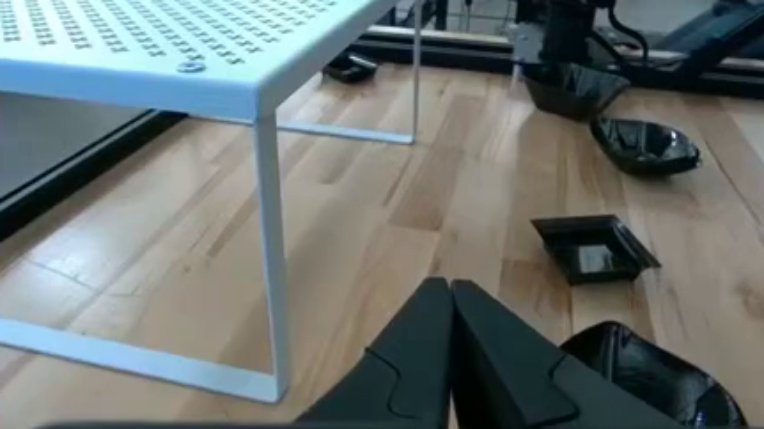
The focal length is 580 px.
Left or right: which way must the jaws travel to line up with the square black mini plate @ x=600, y=256?
right
How far ahead, along the approach direction, is the square black mini plate @ x=600, y=256 from the gripper fingers (millimeters)? A rough figure will do. Digits only.
234
